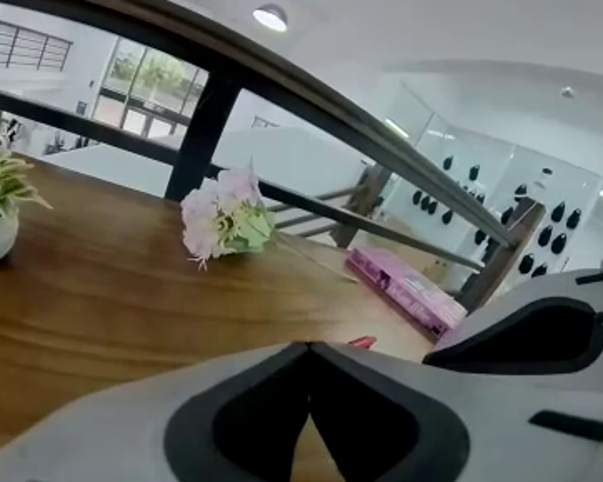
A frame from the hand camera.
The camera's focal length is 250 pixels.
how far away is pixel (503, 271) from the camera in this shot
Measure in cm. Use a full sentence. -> Pixel (503, 271) lies at roughly 123.7 centimetres from the camera.
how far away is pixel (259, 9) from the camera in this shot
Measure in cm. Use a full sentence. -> Pixel (259, 9) lies at roughly 259.1 centimetres from the camera.
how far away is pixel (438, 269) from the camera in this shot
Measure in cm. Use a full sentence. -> Pixel (438, 269) lies at roughly 307.5 centimetres from the camera.
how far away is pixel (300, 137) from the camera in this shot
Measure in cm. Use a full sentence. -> Pixel (300, 137) lies at roughly 195.5 centimetres from the camera.
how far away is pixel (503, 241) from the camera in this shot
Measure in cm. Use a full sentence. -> Pixel (503, 241) lies at roughly 106.7 centimetres from the camera.
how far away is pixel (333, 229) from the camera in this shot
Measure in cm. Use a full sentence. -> Pixel (333, 229) lies at roughly 256.8 centimetres from the camera.
